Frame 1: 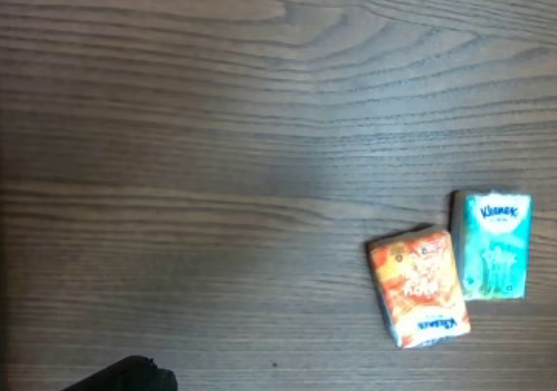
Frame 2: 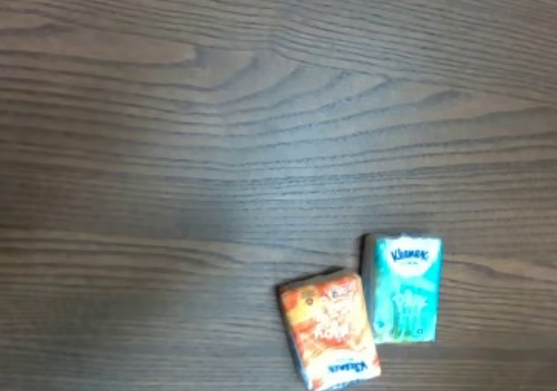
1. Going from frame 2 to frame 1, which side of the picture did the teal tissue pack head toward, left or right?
Right
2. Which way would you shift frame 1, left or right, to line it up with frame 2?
Left
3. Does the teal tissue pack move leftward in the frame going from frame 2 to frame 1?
No
